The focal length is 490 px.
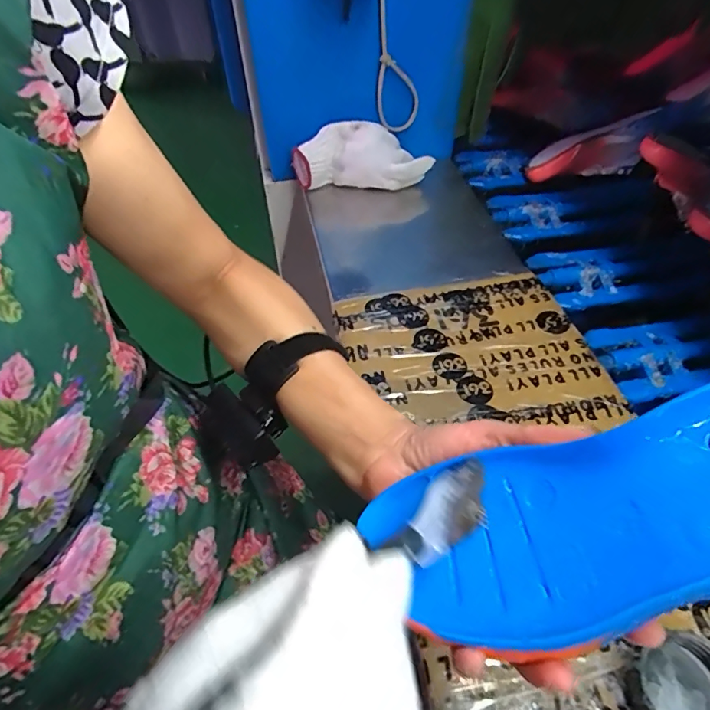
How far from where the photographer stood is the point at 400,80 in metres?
0.639

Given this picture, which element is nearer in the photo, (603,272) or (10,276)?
(10,276)

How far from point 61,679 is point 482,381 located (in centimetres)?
38.4

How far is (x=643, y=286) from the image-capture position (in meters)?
0.616

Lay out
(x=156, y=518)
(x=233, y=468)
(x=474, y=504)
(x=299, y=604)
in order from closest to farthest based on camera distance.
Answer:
(x=299, y=604), (x=474, y=504), (x=156, y=518), (x=233, y=468)

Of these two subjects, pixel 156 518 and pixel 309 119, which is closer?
pixel 156 518

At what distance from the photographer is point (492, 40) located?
2.242 feet

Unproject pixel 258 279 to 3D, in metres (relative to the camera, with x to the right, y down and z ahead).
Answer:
(-0.076, -0.060, 0.382)

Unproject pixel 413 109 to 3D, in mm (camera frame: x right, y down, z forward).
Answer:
(81, -343, 673)

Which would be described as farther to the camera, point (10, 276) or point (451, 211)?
point (451, 211)

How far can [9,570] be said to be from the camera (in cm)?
21.6

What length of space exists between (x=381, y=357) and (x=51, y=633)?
0.327 m

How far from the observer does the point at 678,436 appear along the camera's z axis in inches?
8.42

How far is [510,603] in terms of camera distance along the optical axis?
0.735 ft

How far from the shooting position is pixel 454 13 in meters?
0.613

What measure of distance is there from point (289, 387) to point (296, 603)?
0.183m

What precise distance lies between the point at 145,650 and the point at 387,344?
320mm

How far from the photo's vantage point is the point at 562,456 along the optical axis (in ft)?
0.777

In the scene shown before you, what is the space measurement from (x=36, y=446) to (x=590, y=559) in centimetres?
24.5

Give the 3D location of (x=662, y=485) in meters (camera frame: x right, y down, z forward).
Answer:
(0.133, 0.056, 0.210)

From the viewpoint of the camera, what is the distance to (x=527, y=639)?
21.2 cm

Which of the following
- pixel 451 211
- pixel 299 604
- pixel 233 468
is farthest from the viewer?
pixel 451 211
